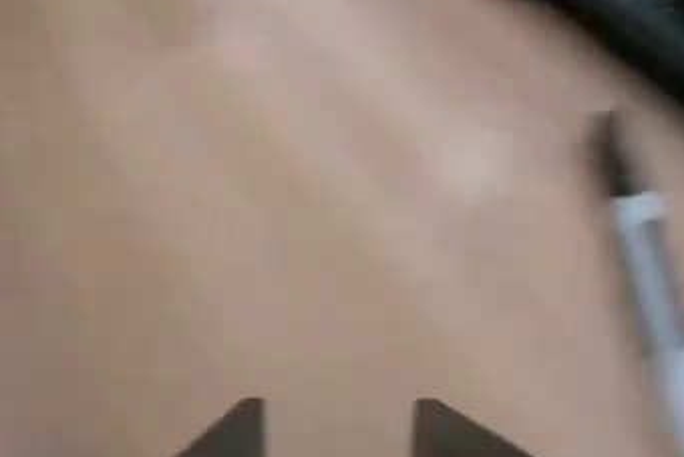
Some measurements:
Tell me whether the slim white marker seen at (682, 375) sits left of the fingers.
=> no
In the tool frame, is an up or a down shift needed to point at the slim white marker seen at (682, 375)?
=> down
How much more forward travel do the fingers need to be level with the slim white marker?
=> 2.8in
